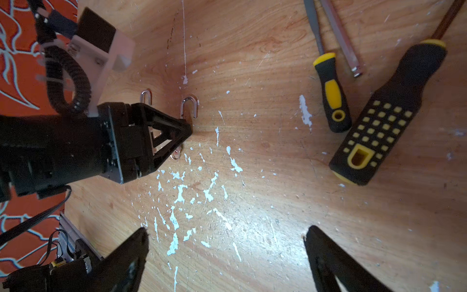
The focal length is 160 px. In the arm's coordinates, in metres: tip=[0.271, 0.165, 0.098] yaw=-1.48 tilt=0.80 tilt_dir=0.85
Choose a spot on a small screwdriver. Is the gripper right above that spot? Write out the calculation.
Small screwdriver: pixel (334, 100)
Spot straight below the gripper: (275, 200)
Error right in the image ≈ 0.055 m
Error up in the image ≈ 0.081 m
Image right, in the arm's axes = (cos(yaw), sin(yaw)) = (cos(-1.48), sin(-1.48)) = (0.091, -0.996)
Image up, in the arm's axes = (-sin(yaw), cos(yaw)) = (0.996, 0.091)
Move = error right * image right + error up * image up = 0.055 * (0.091, -0.996) + 0.081 * (0.996, 0.091) = (0.086, -0.047) m
Goal = tip + move = (0.271, 0.165) + (0.086, -0.047) = (0.357, 0.118) m
Length of the move = sqrt(0.086^2 + (-0.047)^2) = 0.098 m
Lined up (within 0.02 m)? 0.098 >= 0.02, so no
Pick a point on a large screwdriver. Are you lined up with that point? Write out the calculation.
Large screwdriver: pixel (391, 108)
Spot straight below the gripper: (275, 200)
Error right in the image ≈ 0.084 m
Error up in the image ≈ 0.069 m
Image right, in the arm's axes = (cos(yaw), sin(yaw)) = (cos(-1.48), sin(-1.48)) = (0.091, -0.996)
Image up, in the arm's axes = (-sin(yaw), cos(yaw)) = (0.996, 0.091)
Move = error right * image right + error up * image up = 0.084 * (0.091, -0.996) + 0.069 * (0.996, 0.091) = (0.076, -0.077) m
Goal = tip + move = (0.271, 0.165) + (0.076, -0.077) = (0.347, 0.088) m
Length of the move = sqrt(0.076^2 + (-0.077)^2) = 0.108 m
Lined up (within 0.02 m)? 0.108 >= 0.02, so no
